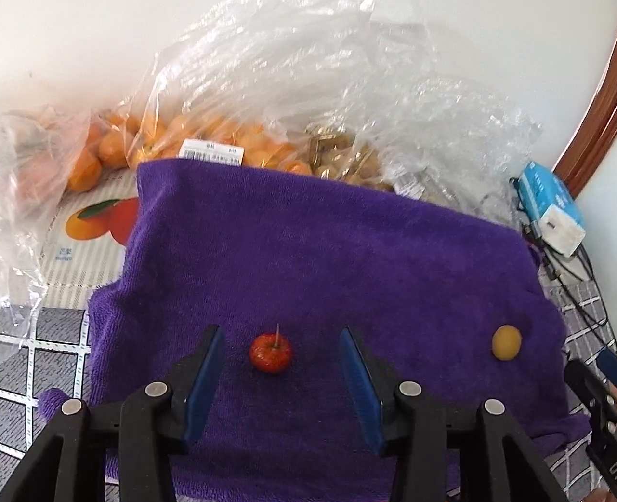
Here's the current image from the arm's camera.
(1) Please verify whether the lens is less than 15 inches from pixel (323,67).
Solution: yes
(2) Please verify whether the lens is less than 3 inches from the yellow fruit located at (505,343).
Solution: no
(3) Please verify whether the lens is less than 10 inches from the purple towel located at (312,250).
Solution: yes
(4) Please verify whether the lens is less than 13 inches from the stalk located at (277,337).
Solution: yes
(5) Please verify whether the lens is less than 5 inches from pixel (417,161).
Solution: no
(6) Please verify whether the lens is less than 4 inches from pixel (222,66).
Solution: no
